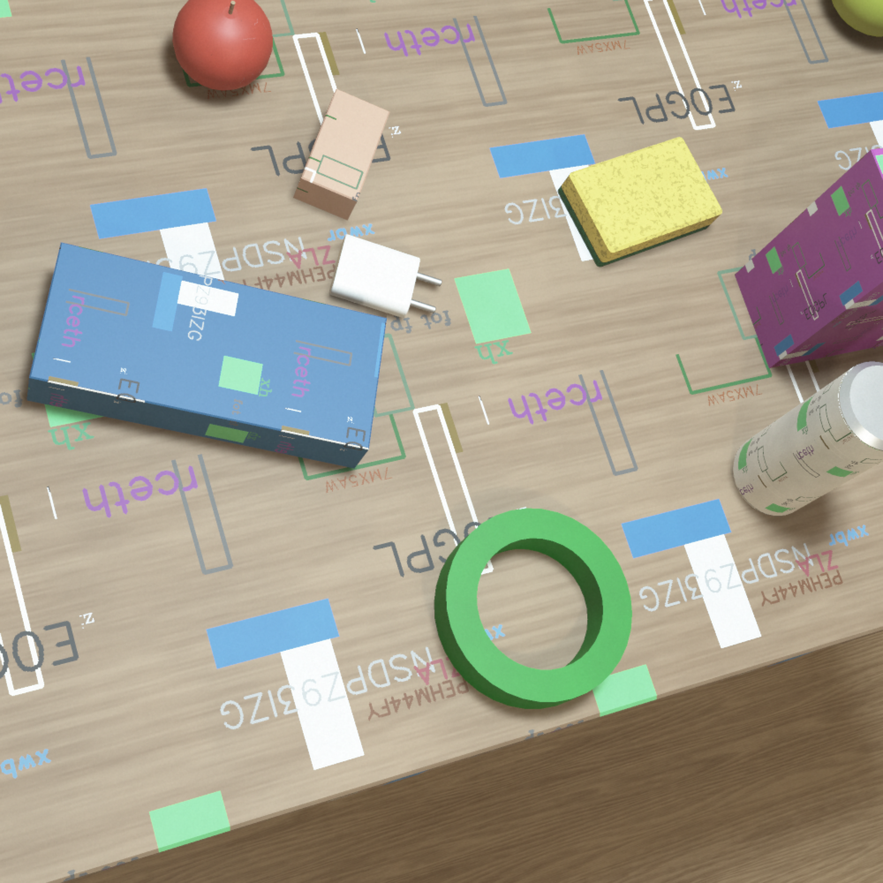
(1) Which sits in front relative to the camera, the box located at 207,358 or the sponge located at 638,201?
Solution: the box
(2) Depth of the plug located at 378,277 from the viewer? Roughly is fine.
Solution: 89 centimeters
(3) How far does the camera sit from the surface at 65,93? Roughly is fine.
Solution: 88 centimeters
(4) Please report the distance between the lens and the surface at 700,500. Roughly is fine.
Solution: 92 centimeters
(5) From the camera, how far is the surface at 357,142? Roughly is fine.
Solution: 90 centimeters
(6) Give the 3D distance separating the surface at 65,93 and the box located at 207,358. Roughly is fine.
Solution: 20 centimeters
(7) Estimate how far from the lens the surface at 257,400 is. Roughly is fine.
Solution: 82 centimeters
